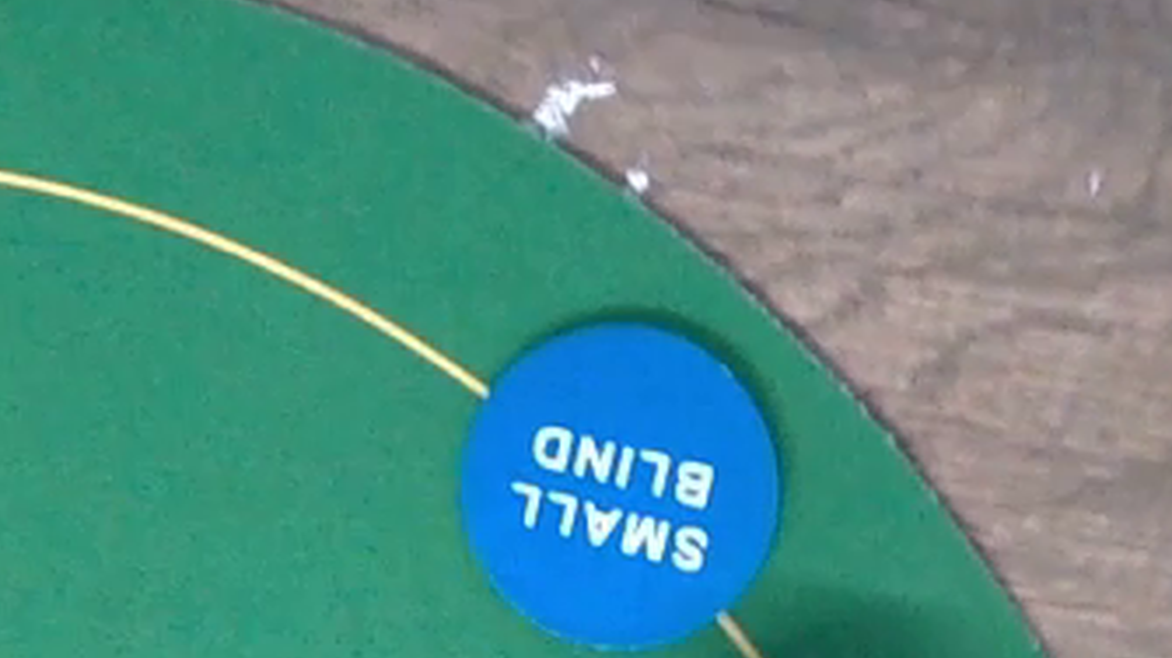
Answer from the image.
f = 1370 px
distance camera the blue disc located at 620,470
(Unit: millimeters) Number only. 208
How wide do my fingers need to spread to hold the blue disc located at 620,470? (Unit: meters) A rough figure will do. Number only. 0.05
